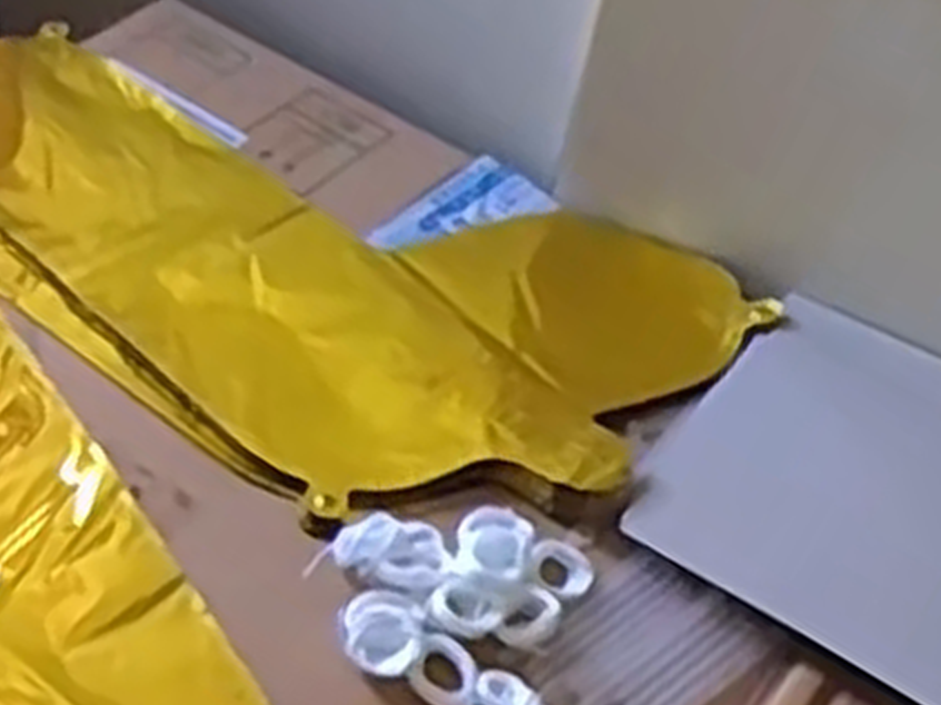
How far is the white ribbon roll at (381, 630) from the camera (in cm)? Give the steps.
Edges: (382, 590), (382, 680)
Actual span ≈ 3.2 cm
Span in the image = 680 - 590 = 90 px
Focal length ≈ 1550 px
Depth = focal length × actual span / span in the image = 1550 × 3.2 / 90 = 55.1 cm
